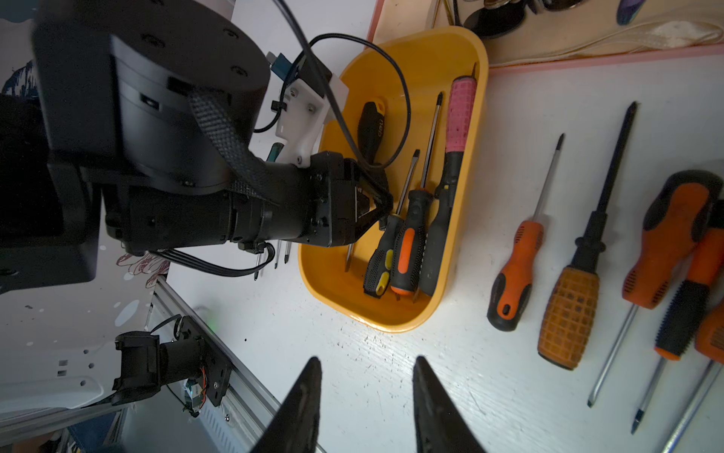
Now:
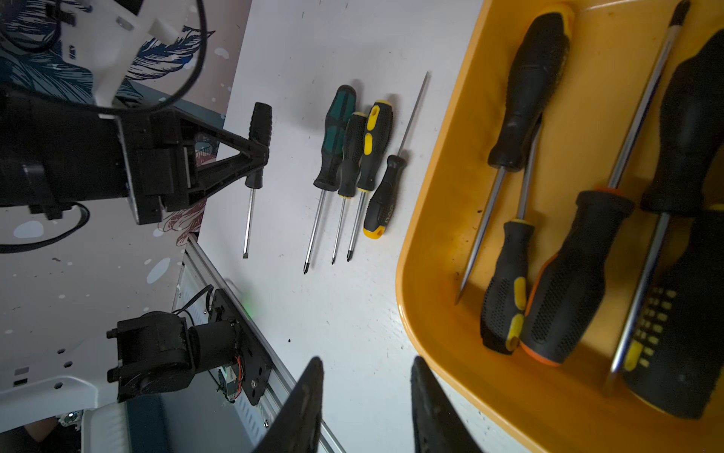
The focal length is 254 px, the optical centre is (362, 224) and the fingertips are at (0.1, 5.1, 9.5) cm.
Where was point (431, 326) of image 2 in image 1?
[328, 286]
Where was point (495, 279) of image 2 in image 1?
[377, 250]
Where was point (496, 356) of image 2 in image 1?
[371, 298]
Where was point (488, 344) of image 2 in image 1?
[366, 292]
